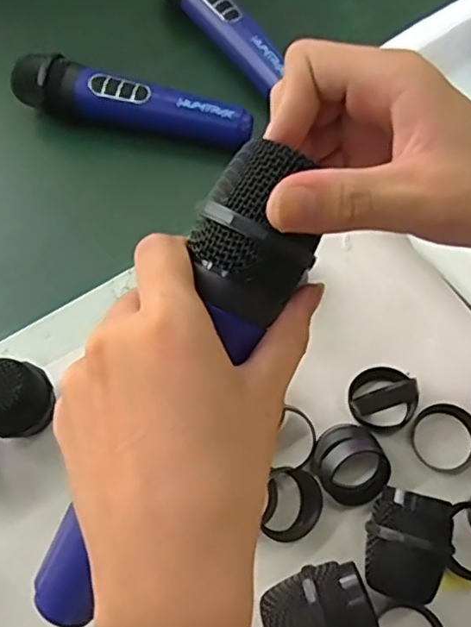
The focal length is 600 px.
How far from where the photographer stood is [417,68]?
226 mm

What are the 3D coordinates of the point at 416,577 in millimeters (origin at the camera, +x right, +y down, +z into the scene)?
(101, 148, 333)

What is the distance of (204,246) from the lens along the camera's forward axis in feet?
0.731

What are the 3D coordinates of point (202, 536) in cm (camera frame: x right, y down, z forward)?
(-1.0, 6.6, 17.7)

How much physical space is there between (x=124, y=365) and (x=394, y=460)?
10.05 inches

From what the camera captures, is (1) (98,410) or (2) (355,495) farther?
(2) (355,495)

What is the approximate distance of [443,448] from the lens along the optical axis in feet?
1.292

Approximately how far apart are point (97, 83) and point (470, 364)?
364 mm

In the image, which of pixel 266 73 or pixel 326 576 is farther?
pixel 266 73

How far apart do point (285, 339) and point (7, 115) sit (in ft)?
1.695

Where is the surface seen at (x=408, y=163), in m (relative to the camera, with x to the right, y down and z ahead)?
(0.061, -0.053, 0.216)

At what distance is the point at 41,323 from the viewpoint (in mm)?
453

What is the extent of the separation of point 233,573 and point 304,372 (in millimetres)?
245

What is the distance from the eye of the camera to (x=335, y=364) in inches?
16.76

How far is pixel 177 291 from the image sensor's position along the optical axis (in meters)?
0.202

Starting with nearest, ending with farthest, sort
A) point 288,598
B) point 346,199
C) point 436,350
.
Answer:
point 346,199 → point 288,598 → point 436,350

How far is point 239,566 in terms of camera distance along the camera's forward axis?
0.184 metres

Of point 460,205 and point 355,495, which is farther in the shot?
point 355,495

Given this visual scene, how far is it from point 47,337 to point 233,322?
26.1 centimetres

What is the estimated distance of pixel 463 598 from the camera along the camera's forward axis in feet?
1.153

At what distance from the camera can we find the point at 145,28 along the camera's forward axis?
0.630 metres

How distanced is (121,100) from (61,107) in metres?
0.055

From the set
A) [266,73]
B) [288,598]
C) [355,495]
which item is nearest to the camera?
[288,598]
